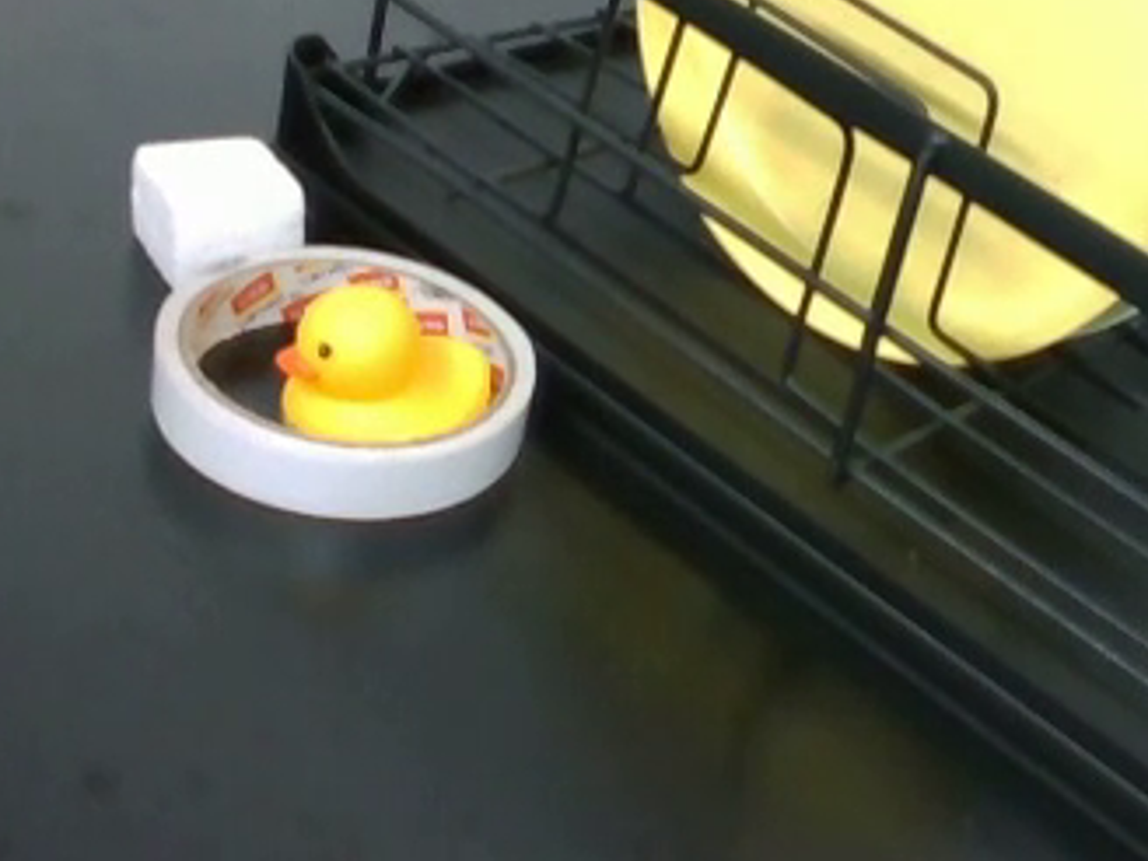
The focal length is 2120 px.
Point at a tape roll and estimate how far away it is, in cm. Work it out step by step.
Position in the image: (250, 453)
Edge pixels: (152, 385), (533, 385)
Apparent size = 533 - 152 = 381 px
True size ~ 9.0 cm
Distance = focal length * true size / apparent size = 2120 * 9.0 / 381 = 50.1 cm
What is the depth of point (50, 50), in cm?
64.8
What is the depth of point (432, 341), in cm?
53.8
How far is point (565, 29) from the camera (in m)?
0.744
